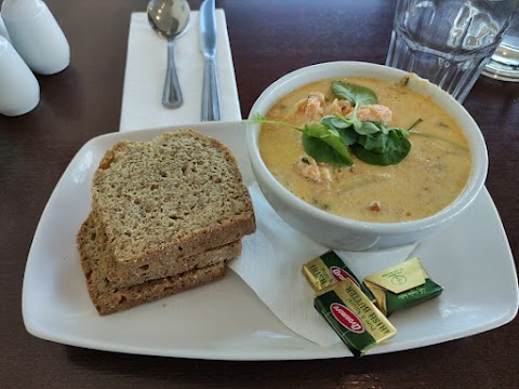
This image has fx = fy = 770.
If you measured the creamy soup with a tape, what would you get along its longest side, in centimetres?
13.9 cm
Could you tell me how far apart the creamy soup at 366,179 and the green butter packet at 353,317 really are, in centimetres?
8.9 cm
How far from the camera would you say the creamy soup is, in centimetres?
49.6 cm
